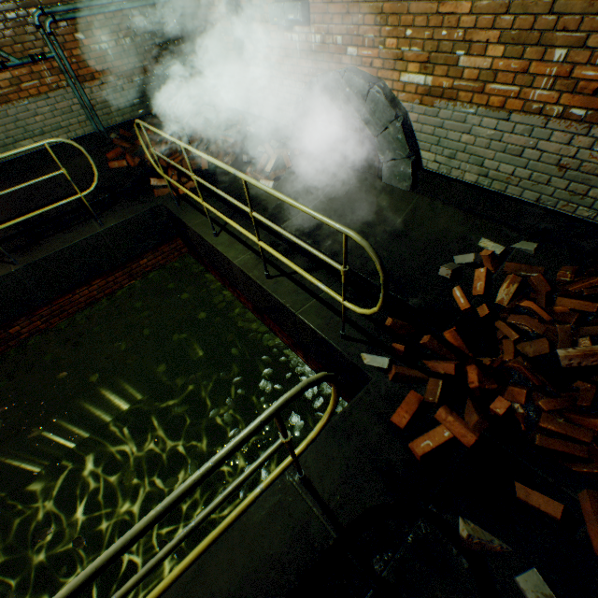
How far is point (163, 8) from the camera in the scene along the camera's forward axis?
5656mm

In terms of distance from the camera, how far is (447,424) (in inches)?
92.9

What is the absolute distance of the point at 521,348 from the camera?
8.38 feet

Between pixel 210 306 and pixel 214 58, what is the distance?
5049 millimetres

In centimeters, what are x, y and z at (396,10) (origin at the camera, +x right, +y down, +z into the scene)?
(98, -289, 300)

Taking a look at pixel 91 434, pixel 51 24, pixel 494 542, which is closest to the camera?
pixel 494 542

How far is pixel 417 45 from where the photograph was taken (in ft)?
9.95

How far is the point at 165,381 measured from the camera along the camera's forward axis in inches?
302

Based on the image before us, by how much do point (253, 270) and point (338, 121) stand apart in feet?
8.16

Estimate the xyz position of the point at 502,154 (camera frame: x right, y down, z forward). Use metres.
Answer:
(2.04, -1.45, 3.00)

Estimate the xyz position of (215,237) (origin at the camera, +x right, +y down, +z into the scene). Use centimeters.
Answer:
(-122, -89, 436)

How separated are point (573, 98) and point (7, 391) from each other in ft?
27.7

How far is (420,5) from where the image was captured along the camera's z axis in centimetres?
283

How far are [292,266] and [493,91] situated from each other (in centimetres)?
247

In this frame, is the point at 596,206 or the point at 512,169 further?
the point at 512,169

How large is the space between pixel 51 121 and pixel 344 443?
722cm

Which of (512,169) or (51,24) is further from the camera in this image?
(51,24)

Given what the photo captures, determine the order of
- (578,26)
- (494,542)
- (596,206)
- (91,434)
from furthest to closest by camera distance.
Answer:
1. (91,434)
2. (596,206)
3. (578,26)
4. (494,542)

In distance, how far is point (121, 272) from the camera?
17.9 feet

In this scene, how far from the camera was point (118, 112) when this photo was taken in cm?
600

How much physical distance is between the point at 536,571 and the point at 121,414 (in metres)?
8.00

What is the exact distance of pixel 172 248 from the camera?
5.88 metres
